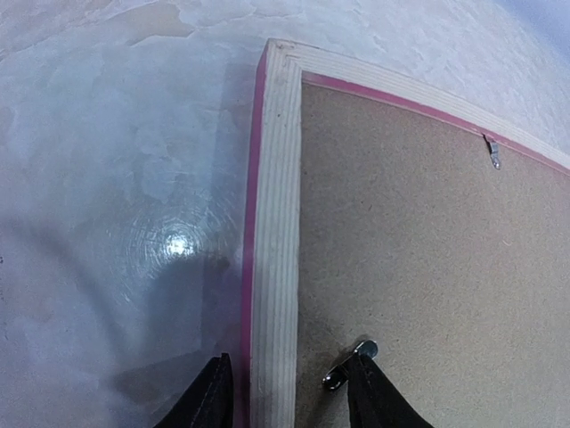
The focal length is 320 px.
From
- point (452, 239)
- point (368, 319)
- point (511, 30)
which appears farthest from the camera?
point (511, 30)

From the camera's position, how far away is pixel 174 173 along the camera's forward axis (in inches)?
4.27

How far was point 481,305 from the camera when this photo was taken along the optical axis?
0.433ft

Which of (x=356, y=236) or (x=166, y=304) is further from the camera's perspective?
(x=356, y=236)

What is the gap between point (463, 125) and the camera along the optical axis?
15.3cm

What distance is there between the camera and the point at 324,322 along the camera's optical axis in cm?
11.0

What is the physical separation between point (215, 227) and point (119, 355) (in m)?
0.06

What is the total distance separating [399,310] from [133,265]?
0.10 metres

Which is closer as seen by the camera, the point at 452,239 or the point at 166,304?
the point at 166,304

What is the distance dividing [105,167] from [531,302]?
230mm

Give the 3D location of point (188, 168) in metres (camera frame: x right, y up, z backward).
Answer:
(-0.036, 0.017, -0.110)

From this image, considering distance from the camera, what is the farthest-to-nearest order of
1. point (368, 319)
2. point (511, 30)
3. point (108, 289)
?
point (511, 30) → point (368, 319) → point (108, 289)

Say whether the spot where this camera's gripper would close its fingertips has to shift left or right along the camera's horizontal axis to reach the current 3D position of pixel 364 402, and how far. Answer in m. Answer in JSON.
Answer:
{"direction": "right", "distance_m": 0.020}

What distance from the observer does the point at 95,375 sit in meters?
0.09

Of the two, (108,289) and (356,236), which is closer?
(108,289)

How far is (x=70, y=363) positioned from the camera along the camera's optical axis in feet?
0.27

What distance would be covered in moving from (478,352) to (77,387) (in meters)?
0.18

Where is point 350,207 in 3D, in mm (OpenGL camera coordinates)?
(25, 3, -122)

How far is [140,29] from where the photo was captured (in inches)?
4.56

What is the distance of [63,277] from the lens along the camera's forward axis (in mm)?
89

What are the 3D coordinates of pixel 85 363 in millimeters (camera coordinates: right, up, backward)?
(-69, -51, -85)

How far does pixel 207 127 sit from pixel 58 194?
0.06 metres

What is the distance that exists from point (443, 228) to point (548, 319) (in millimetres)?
118

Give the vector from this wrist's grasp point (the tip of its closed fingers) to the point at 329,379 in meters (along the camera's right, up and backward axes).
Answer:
(0.015, -0.010, -0.011)

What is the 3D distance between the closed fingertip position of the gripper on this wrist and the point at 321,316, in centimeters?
2.4

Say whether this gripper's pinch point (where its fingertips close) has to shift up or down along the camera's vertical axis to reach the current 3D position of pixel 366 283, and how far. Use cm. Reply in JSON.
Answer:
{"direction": "up", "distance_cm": 2.4}

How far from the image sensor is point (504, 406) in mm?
127
